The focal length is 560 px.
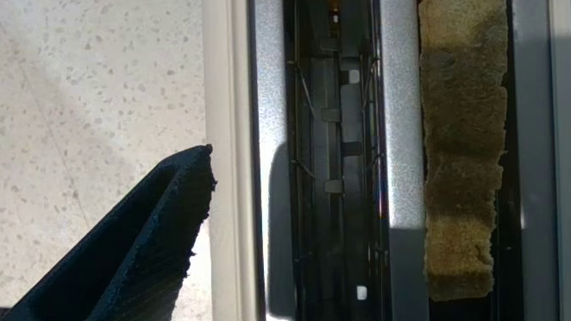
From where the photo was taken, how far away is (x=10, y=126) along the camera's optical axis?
14.34 inches

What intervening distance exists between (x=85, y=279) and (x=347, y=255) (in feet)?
0.342

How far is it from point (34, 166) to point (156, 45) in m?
0.103

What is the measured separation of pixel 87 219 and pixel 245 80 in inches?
8.55

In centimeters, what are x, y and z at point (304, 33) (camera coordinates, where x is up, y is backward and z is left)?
(4.1, -18.5, -0.7)

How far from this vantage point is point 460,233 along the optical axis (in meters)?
0.125

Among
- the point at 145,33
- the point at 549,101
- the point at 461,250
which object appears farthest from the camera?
the point at 145,33

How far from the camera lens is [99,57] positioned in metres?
0.361

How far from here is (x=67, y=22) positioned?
1.198 feet

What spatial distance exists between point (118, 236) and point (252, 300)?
3.17 inches

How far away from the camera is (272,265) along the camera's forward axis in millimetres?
174

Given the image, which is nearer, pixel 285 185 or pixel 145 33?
pixel 285 185

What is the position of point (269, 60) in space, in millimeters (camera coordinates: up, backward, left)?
(31, -178, 4)

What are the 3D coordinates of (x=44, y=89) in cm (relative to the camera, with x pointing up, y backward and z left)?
(4.2, -36.4, 14.2)

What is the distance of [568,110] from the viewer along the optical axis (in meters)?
0.172

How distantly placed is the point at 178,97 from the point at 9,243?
0.134 m

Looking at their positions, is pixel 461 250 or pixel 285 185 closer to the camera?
pixel 461 250

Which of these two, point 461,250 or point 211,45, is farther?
point 211,45

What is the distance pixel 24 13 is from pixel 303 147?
10.21 inches

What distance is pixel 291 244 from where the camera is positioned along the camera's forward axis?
0.174 metres

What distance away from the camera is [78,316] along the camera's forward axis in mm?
86

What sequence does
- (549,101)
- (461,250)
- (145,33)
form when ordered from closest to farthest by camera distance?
(461,250), (549,101), (145,33)

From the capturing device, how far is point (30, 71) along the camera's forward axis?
36.6 cm
